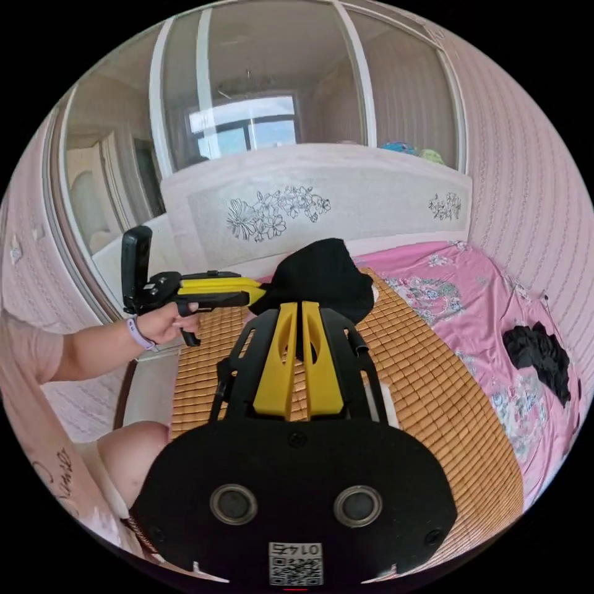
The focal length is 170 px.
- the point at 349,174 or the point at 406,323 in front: point at 406,323
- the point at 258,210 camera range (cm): 69.8
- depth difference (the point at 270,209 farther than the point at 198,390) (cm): 23.5
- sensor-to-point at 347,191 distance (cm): 72.8
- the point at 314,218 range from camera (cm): 76.9
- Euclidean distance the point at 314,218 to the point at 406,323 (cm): 61.8
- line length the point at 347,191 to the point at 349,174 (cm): 8.8
